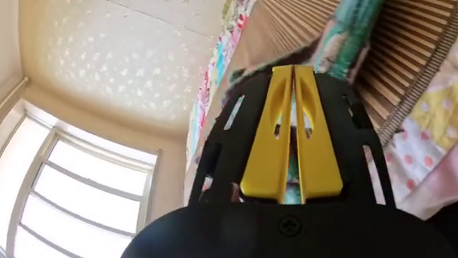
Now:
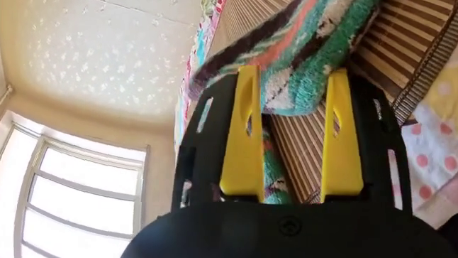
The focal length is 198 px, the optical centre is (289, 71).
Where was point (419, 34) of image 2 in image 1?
[408, 66]
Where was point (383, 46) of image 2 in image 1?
[382, 73]
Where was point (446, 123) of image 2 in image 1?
[425, 131]
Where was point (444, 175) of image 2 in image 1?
[422, 170]
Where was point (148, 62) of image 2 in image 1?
[167, 69]
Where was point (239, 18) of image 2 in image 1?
[261, 36]
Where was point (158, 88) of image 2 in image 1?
[174, 95]
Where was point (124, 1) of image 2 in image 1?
[147, 10]
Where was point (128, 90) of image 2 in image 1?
[145, 94]
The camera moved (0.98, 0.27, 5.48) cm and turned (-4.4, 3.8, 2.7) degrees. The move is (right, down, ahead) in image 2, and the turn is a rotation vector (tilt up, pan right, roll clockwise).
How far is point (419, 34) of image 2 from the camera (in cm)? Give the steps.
Same point in image 1: (408, 66)
Lens distortion: too large to triangulate
Depth by eye ≈ 12.5 cm
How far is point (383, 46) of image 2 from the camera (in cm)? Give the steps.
Same point in image 1: (382, 73)
Lens distortion: too large to triangulate
Depth by eye ≈ 15.0 cm
